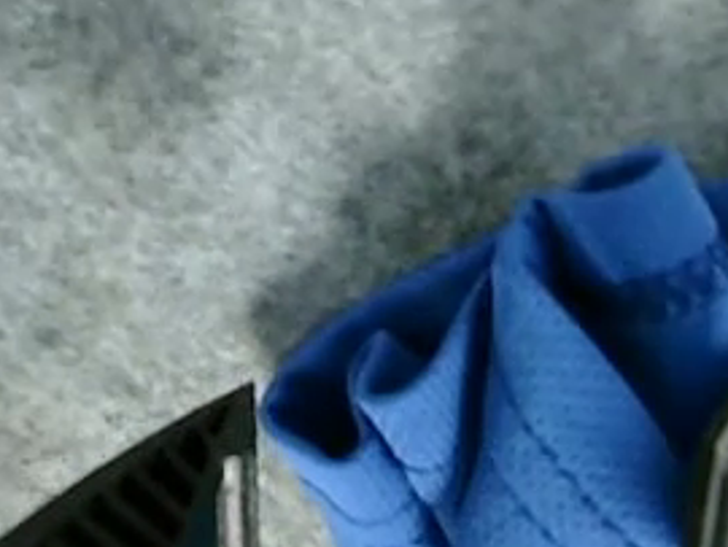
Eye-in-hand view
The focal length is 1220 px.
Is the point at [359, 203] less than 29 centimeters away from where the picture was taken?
Yep

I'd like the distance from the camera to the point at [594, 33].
I'd say 15.2 centimeters.

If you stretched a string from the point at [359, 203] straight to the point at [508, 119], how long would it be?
Roughly 2.1 centimeters in a straight line.

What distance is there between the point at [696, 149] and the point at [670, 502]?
4.6 centimeters or so.

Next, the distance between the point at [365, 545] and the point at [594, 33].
I'd say 7.1 centimeters.

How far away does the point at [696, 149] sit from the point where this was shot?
Approximately 15.8 centimeters.

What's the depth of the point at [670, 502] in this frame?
About 14.0 centimeters.

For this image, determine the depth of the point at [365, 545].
Maybe 15.8 centimeters.

